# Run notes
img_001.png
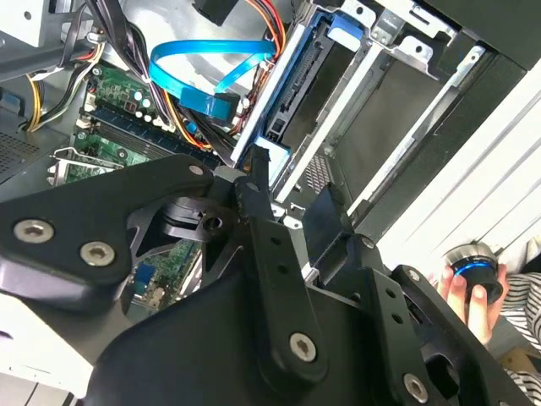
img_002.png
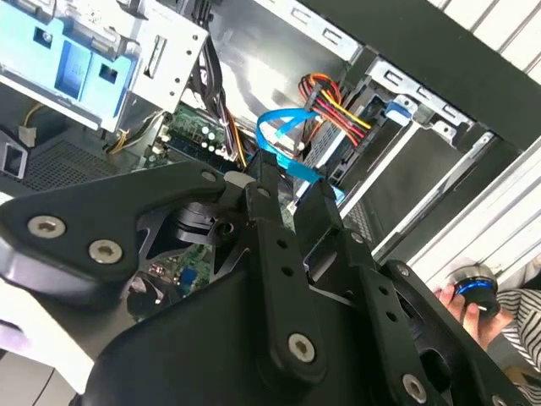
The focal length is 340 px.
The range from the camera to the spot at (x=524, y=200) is 43.3 cm.
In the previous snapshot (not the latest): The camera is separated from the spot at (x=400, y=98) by 24.8 cm.
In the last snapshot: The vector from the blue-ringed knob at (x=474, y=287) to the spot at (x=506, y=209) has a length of 11.8 cm.
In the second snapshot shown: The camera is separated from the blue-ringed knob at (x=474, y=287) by 47.1 cm.
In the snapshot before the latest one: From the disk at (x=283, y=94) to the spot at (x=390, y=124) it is 9.9 cm.
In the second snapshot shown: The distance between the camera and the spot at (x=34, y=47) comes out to 21.2 cm.
